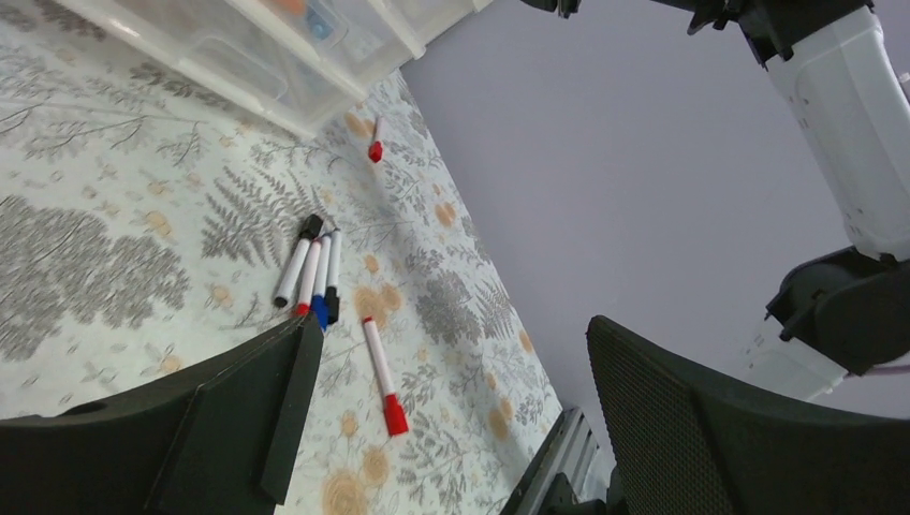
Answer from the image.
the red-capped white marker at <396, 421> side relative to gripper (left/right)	left
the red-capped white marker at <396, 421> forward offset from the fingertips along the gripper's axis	6 cm
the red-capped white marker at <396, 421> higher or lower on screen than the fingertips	lower
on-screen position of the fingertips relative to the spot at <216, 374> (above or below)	above
